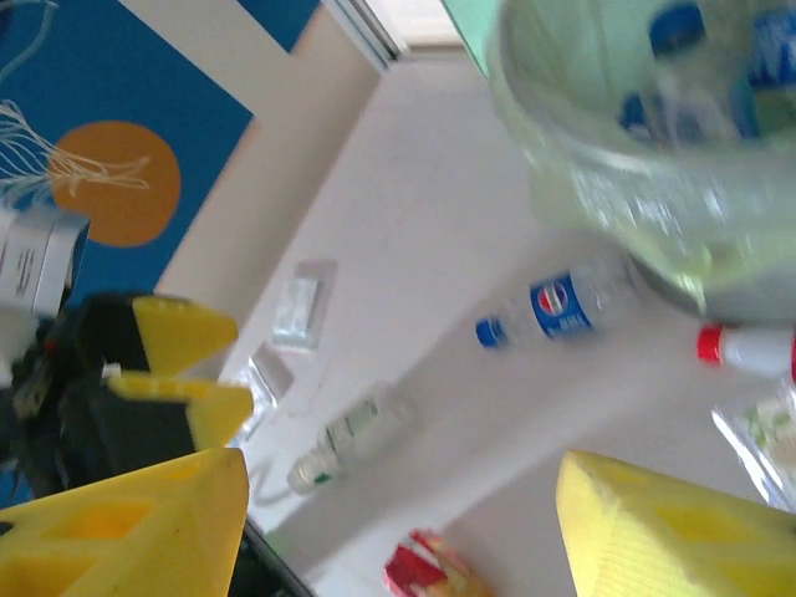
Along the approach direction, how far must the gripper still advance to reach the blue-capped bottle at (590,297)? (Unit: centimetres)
31.7 centimetres.
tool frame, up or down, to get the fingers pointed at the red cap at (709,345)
Down.
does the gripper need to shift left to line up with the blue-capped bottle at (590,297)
Nope.
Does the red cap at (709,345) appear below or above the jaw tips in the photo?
Above.
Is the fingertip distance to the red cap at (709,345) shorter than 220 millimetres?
Nope.
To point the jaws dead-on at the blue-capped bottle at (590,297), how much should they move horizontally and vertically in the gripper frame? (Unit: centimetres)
Right by 16.7 centimetres and down by 12.0 centimetres.
